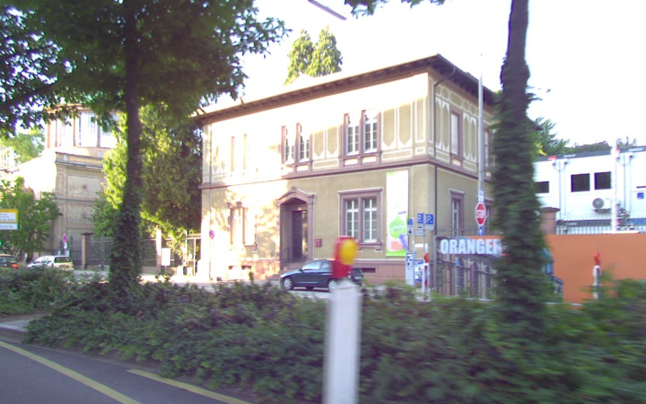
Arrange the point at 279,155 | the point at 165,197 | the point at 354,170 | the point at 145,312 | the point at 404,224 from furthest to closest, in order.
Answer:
the point at 165,197 → the point at 279,155 → the point at 354,170 → the point at 404,224 → the point at 145,312

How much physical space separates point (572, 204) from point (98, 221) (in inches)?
1491

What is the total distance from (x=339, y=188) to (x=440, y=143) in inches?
221

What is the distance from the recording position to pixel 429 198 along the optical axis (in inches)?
952

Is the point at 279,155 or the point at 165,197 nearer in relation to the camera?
the point at 279,155

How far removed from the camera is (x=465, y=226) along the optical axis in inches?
1086

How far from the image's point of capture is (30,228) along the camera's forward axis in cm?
4627

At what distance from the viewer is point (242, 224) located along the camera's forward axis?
31.8 m

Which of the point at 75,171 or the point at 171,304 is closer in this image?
the point at 171,304

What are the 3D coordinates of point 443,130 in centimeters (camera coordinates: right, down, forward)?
(603, -348, 2601)

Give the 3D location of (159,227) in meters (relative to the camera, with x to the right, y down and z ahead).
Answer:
(-11.99, 1.88, 38.34)

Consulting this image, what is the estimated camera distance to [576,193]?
21721mm

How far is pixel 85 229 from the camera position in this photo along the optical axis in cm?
5029

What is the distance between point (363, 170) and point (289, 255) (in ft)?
23.4

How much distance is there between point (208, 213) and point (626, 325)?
30.7 meters

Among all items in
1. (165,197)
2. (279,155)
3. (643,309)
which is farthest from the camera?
(165,197)

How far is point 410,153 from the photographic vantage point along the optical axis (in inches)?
981

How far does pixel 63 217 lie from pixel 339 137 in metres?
33.2

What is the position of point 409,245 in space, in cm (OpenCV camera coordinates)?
(414, 200, 2447)

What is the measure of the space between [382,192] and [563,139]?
114ft

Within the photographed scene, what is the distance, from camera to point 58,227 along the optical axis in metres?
48.5

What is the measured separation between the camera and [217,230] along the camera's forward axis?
108ft
